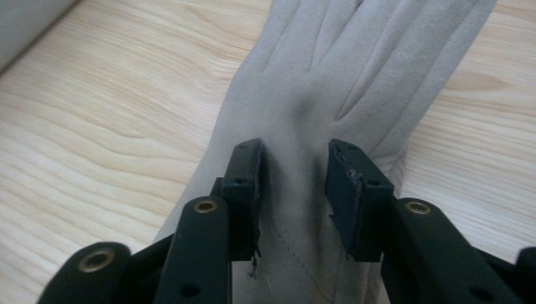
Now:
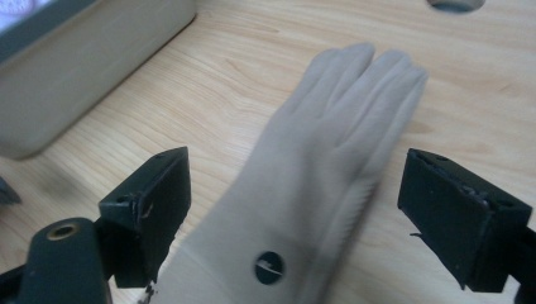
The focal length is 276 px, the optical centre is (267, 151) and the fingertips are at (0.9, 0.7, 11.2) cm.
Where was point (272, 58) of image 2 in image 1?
[253, 1]
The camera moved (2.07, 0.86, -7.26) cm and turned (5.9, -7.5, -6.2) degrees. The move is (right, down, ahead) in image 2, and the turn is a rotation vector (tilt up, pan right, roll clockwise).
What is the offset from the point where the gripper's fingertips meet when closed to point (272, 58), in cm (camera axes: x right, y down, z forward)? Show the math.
Match in image 1: (253, 1)
Lens distortion: small
Corrected for the turn = (253, 1) rotated by (-5.9, 7.5, 6.2) degrees = (303, 37)
Shift in x = 303 − 272 = 31 px
Pixels from centre = 303 − 267 = 36 px
Depth = (focal length × move right − pixels from centre × move ahead) / shift = (276 × 2.07 − 36 × (-7.26)) / 31 = (571.32 − (-261.36)) / 31 = 832.68 / 31 = 26.9 cm
Right of the camera = (x − centre x) × depth / focal length = (272 − 267) × 26.9 / 276 = 0.5 cm
Down from the camera = (y − centre y) × depth / focal length = (58 − 151) × 26.9 / 276 = -9.1 cm
From the fingertips = (right, down, depth) − fingertips = (0.5, -9.1, 26.9) − (0.9, 0.7, 11.2) = (-0.4, -9.8, 15.7) cm
Between the fingers? no
